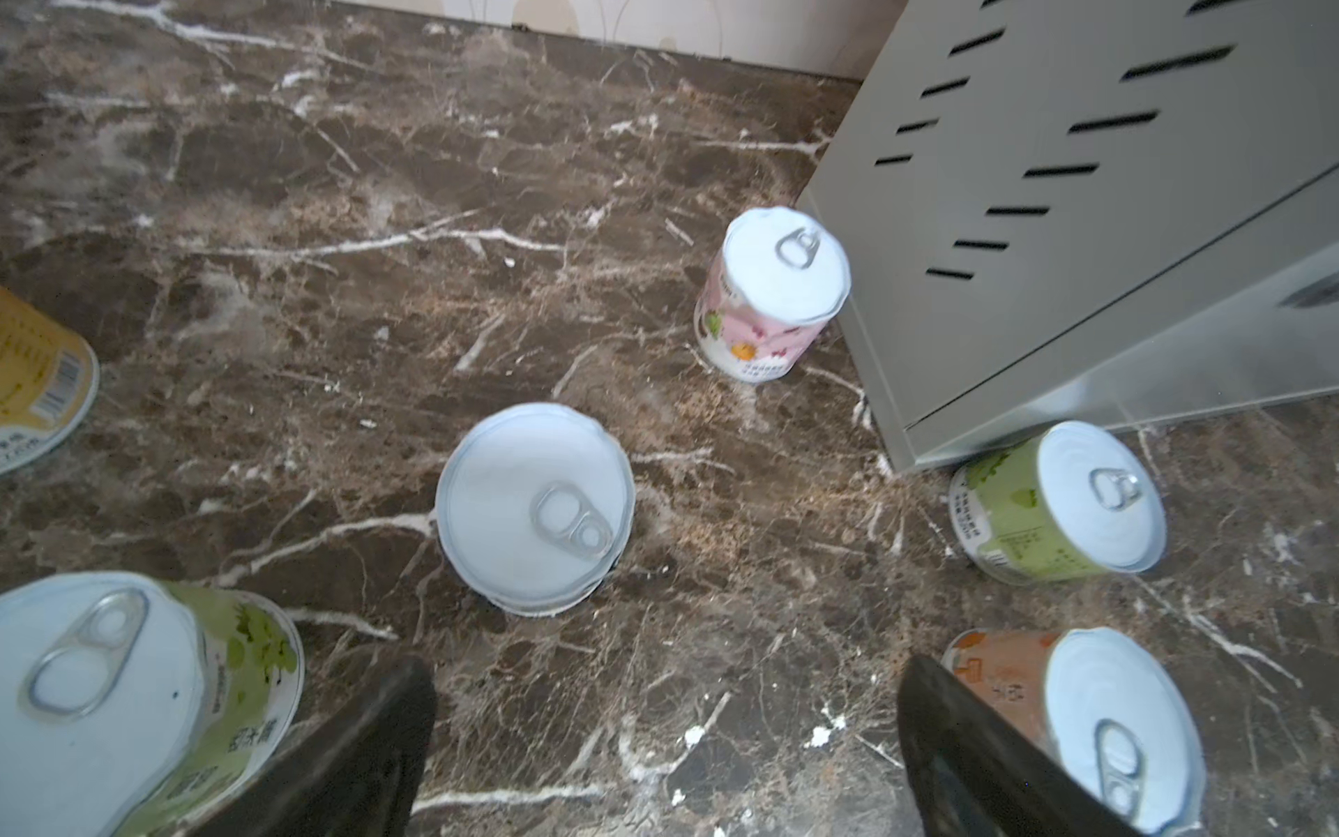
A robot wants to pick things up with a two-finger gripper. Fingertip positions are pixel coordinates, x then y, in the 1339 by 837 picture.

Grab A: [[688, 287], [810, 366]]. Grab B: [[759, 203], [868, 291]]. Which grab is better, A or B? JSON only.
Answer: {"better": "A", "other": "misses"}

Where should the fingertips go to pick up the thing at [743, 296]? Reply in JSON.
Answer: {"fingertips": [[715, 248], [818, 354]]}

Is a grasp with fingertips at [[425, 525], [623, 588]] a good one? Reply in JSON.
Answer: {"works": true}

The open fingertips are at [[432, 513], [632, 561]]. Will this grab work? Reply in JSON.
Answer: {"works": true}

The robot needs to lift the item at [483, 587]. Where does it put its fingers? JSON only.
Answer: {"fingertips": [[432, 535], [640, 501]]}

